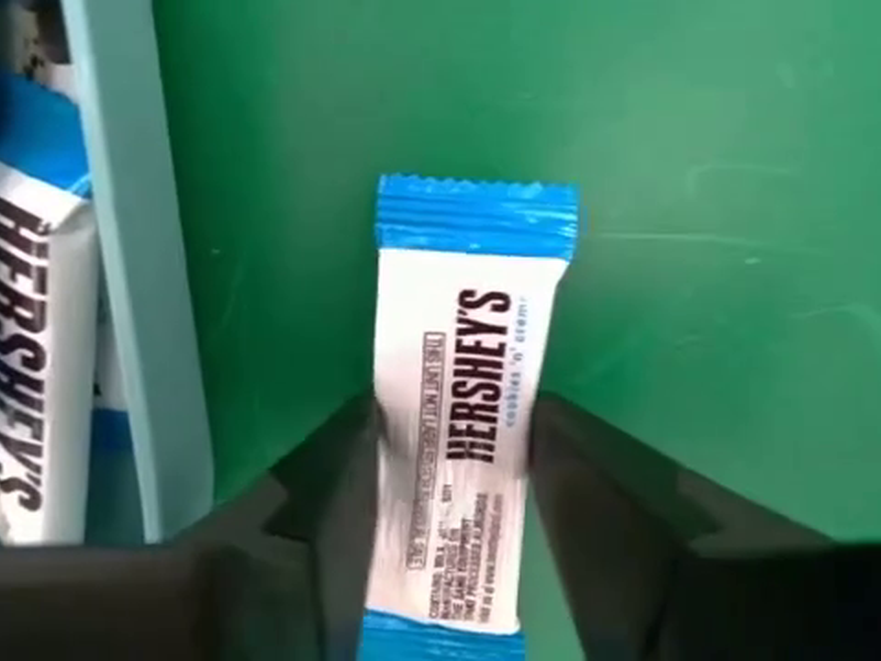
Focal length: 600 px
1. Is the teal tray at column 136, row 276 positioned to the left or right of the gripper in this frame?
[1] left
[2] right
[1]
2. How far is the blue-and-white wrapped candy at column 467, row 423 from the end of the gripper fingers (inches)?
0.3 in
